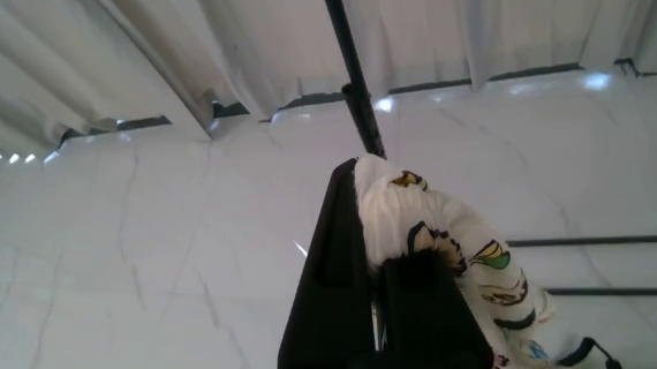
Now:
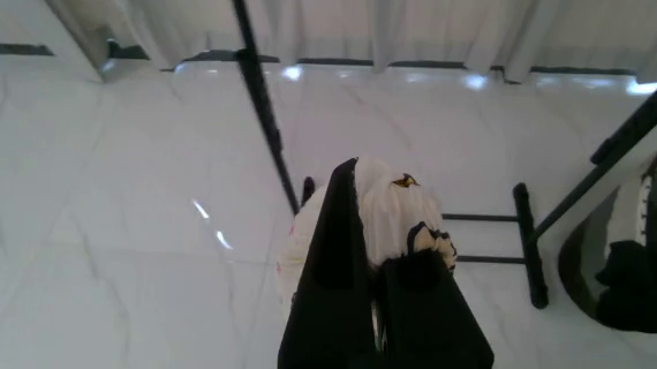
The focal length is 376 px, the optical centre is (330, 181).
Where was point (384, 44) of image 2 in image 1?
[480, 59]
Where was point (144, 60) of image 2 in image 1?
[244, 115]
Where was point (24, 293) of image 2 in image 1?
[159, 342]
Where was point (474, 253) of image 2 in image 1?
[636, 283]
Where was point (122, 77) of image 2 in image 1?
[227, 133]
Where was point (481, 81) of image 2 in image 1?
[603, 79]
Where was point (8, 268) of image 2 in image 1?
[145, 318]
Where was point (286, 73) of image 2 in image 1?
[379, 106]
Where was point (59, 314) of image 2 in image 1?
[188, 363]
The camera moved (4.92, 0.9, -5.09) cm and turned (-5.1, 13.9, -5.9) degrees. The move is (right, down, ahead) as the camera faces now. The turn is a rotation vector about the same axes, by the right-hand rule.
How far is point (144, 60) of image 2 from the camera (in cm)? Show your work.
In image 1: (244, 115)
Lens distortion: small
Without the rotation = (244, 115) rotated by (5.1, -13.9, 5.9) degrees = (147, 57)
Shift in x = 147 - 144 = 3 px, too small to triangulate
Estimated depth ≈ 170.2 cm
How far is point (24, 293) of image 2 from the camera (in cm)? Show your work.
In image 1: (159, 342)
Lens distortion: small
Without the rotation = (159, 342) rotated by (5.1, -13.9, 5.9) degrees = (24, 301)
Shift in y = 301 - 293 = 8 px, too small to triangulate
Estimated depth ≈ 117.4 cm
